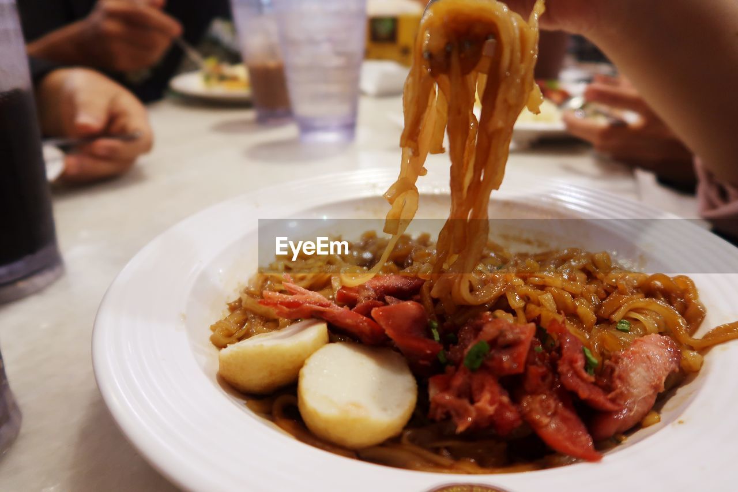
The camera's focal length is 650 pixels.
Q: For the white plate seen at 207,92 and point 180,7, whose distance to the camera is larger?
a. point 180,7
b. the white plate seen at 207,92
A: a
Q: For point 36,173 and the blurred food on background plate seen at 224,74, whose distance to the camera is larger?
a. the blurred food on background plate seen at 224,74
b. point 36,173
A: a
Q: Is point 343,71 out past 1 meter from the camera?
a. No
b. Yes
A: a
